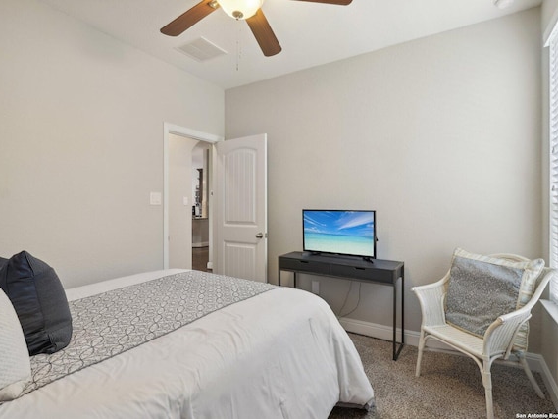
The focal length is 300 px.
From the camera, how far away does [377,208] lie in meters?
2.84

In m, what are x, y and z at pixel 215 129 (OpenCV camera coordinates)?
(-0.78, -0.99, 3.70)

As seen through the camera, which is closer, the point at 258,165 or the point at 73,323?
the point at 73,323

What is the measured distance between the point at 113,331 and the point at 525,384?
8.53 ft

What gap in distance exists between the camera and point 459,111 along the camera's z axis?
2.47 m

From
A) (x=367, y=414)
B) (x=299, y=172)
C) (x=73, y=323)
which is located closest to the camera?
(x=73, y=323)

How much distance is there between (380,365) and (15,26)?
11.9ft

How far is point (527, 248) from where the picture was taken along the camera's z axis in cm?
224

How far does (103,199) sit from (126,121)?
2.45ft

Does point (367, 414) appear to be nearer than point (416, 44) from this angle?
Yes

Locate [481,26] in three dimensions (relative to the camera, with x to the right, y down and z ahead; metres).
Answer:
(1.65, -1.49, 2.39)

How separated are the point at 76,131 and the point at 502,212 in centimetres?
344

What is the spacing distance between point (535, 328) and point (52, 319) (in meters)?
3.05

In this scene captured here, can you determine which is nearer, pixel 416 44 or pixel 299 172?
pixel 416 44

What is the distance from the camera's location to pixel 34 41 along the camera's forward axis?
2.20 meters

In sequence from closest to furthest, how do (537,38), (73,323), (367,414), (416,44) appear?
(73,323) < (367,414) < (537,38) < (416,44)

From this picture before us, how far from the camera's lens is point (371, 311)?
9.50ft

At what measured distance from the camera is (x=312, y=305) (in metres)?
1.65

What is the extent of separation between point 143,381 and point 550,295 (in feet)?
8.31

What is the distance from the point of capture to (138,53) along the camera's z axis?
9.40ft

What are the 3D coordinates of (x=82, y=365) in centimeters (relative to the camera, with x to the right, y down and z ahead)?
(-67, 54, 105)

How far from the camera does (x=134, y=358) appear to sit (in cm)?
109

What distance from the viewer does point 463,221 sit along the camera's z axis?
8.07 ft
